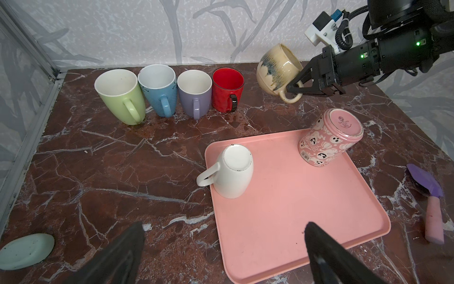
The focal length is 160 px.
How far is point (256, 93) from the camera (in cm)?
53.6
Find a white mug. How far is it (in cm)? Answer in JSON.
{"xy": [229, 174], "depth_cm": 27.1}
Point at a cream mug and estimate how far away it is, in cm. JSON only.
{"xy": [279, 66], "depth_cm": 34.9}
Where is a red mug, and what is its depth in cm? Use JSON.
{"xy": [227, 77], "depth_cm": 45.8}
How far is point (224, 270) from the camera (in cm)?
28.0
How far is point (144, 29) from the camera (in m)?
0.485
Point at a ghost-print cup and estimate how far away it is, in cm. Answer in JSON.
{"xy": [334, 133], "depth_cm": 32.6}
